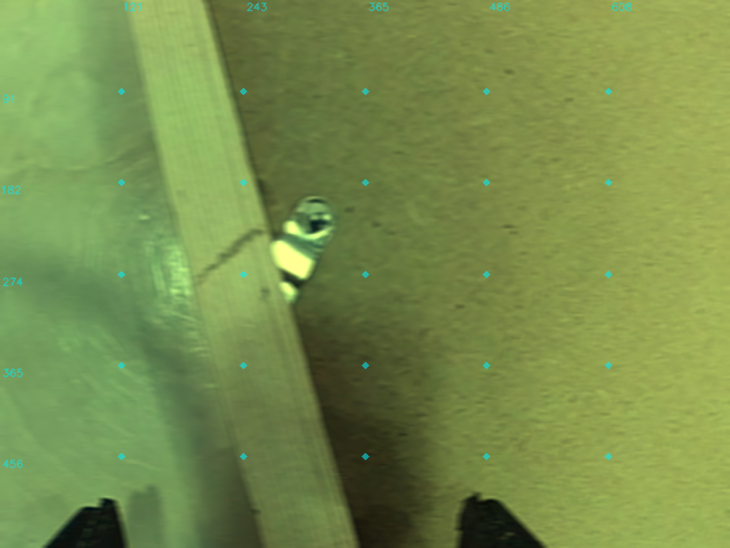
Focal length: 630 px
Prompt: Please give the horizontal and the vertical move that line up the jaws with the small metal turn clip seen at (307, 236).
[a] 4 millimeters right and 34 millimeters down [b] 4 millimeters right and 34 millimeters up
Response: [b] 4 millimeters right and 34 millimeters up

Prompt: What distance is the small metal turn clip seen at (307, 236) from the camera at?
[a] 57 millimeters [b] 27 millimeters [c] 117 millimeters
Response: [c] 117 millimeters

